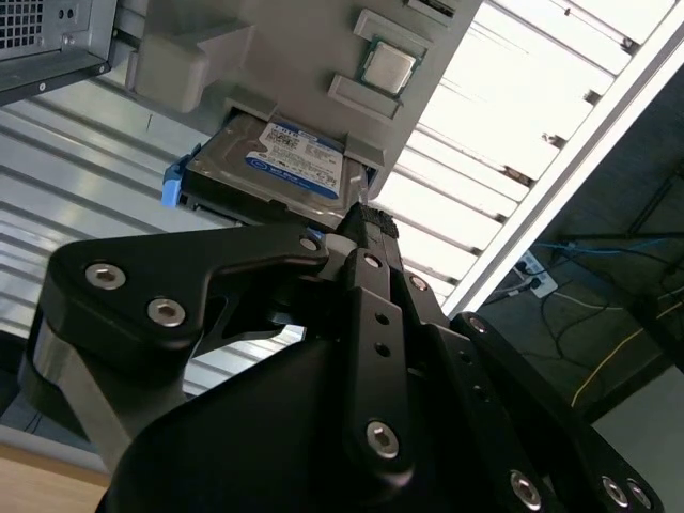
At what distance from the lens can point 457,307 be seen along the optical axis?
1.468 feet

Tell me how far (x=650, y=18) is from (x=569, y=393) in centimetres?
171.6

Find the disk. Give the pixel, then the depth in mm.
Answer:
[300, 160], 279 mm

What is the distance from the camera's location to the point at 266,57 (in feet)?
1.043

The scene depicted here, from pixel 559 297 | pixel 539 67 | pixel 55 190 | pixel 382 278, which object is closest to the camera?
pixel 382 278

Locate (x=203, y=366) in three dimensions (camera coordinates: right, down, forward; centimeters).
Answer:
(-16.5, 13.6, 50.9)

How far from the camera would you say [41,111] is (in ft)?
1.163

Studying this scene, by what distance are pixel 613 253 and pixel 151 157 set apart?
4.529 feet

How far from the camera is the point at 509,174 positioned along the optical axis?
37.2 centimetres

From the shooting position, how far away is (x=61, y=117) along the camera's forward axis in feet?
1.168

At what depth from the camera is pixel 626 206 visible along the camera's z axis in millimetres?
1254

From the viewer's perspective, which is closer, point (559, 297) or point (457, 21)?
point (457, 21)

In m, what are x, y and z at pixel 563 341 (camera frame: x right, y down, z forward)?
(0.820, 0.324, 1.544)

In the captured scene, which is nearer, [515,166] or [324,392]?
[324,392]

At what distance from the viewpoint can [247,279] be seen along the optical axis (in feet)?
0.330

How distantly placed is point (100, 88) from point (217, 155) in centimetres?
18.5

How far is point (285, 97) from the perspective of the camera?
0.333 metres

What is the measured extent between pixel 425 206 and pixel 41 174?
0.354 meters
